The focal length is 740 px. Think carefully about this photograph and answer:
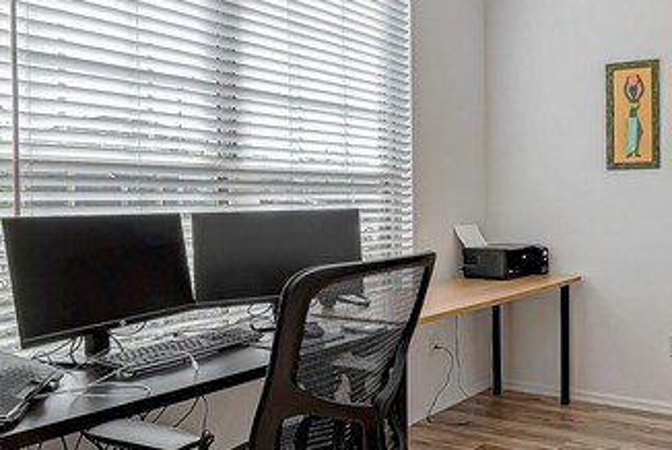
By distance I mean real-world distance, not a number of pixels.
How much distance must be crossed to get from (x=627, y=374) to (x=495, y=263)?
38.1 inches

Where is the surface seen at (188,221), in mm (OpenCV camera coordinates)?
(-511, -9, 2704)

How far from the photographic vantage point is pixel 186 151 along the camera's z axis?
272 centimetres

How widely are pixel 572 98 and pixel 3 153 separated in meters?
3.00

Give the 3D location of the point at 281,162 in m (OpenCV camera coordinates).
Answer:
(-0.21, -0.26, 3.10)

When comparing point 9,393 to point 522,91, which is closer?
point 9,393

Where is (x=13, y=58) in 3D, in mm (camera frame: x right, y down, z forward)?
(-910, -471, 2259)

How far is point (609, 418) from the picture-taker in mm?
3763

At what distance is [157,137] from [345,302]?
1.29 metres

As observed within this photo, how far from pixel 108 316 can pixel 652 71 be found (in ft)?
9.98

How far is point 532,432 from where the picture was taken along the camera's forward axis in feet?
11.8

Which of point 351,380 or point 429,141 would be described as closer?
point 351,380

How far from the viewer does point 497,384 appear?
435 cm

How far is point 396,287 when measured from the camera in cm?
172

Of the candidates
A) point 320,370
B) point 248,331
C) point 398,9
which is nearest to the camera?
point 320,370

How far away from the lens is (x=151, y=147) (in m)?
2.62

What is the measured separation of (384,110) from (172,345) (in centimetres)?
186

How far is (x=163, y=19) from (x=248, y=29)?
40 cm

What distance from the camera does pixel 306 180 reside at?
3243mm

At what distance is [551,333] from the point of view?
4.25 m

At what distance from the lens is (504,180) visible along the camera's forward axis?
4408 millimetres

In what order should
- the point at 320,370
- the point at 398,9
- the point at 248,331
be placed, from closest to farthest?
the point at 320,370 < the point at 248,331 < the point at 398,9

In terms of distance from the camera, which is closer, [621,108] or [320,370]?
[320,370]
